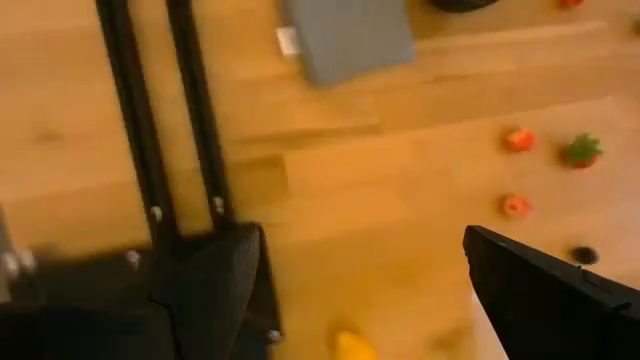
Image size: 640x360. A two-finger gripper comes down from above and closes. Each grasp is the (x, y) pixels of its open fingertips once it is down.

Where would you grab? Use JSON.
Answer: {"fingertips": [[564, 182], [584, 123]]}

